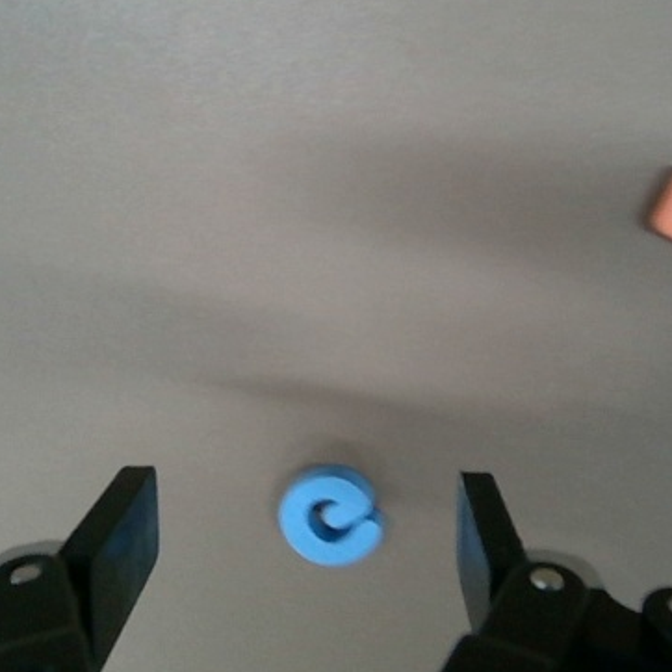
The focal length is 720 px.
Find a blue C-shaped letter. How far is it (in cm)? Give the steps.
Location: (331, 520)
Opposite edges: (279, 516), (381, 516)
Apparent span = 381 - 279 = 102 px
Real span ≈ 3.3 cm
Distance from the camera = focal length · real span / apparent span = 720 · 3.3 / 102 = 23.3 cm
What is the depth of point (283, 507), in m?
0.233
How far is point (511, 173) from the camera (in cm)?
21.2
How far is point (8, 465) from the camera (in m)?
0.249
